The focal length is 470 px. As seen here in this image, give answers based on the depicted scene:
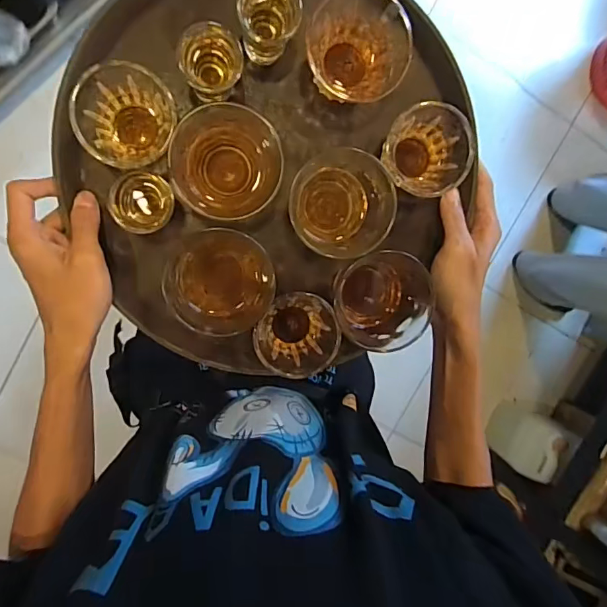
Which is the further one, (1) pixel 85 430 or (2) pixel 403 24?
(1) pixel 85 430

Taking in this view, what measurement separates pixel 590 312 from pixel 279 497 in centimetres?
162.0

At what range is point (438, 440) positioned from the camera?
0.46 metres

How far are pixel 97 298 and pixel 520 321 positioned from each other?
1.58 meters

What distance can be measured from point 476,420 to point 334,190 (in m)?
0.25

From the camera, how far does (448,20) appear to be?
1.99 meters

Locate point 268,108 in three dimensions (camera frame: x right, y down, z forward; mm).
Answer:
(-30, -166, 397)

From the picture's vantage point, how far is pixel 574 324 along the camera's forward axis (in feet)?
5.32

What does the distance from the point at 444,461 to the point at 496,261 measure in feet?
4.23

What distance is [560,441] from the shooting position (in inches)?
56.67

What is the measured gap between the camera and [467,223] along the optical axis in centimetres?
41.1

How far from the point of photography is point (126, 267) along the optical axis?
0.40 metres

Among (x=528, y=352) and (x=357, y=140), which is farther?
(x=528, y=352)

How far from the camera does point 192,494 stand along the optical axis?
0.30 metres

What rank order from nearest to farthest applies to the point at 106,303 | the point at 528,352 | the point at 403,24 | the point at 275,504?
the point at 275,504
the point at 403,24
the point at 106,303
the point at 528,352

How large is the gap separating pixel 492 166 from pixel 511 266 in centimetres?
34.6

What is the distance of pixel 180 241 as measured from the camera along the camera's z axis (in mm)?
402

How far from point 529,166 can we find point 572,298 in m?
0.45

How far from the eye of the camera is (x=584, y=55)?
1485 mm

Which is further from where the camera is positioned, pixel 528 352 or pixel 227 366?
pixel 528 352

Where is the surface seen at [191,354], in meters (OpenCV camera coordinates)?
(-0.098, 0.045, 0.409)

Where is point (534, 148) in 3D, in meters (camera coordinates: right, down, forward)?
(0.752, -0.505, 1.519)

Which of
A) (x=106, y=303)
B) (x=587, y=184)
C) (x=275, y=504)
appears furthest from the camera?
(x=587, y=184)
